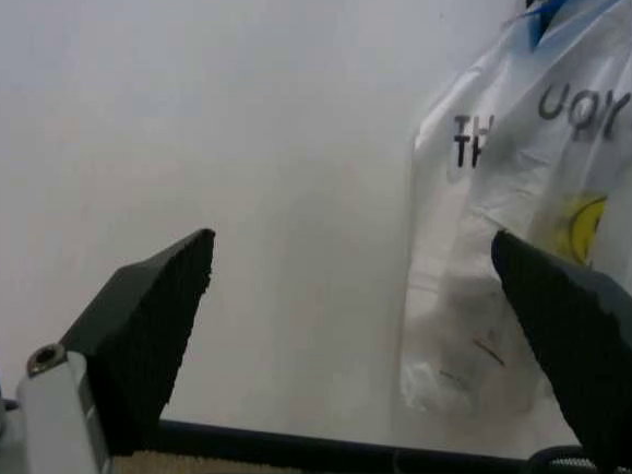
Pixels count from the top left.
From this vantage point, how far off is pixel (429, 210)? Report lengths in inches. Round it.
18 inches
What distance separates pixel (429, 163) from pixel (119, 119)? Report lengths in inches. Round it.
16 inches
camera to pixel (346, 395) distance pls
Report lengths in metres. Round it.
0.57 metres
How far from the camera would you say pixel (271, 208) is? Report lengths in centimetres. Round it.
50 centimetres
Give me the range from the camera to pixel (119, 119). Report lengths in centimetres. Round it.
48 centimetres
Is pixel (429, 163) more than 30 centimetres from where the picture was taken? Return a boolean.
true
